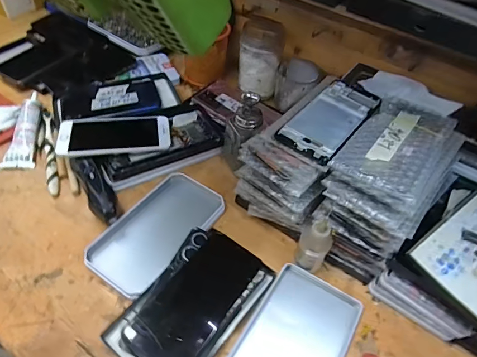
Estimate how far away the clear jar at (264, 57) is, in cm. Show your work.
Opposite edges: (267, 18), (251, 92)
Real size ~ 13.5 cm
Size in pixels = sqrt((267 - 251)**2 + (92 - 18)**2) = 76 px
Focal length ~ 370 px
Distance from the camera = focal length * real size / size in pixels = 370 * 13.5 / 76 = 65.7 cm
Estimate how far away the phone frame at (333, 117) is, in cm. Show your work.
Opposite edges: (359, 86), (298, 152)
Real size ~ 11.1 cm
Size in pixels = sqrt((359 - 298)**2 + (152 - 86)**2) = 90 px
Distance from the camera = focal length * real size / size in pixels = 370 * 11.1 / 90 = 45.6 cm
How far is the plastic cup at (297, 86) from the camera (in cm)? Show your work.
Opposite edges: (275, 107), (319, 68)
Real size ~ 10.1 cm
Size in pixels = sqrt((319 - 275)**2 + (107 - 68)**2) = 59 px
Distance from the camera = focal length * real size / size in pixels = 370 * 10.1 / 59 = 63.3 cm
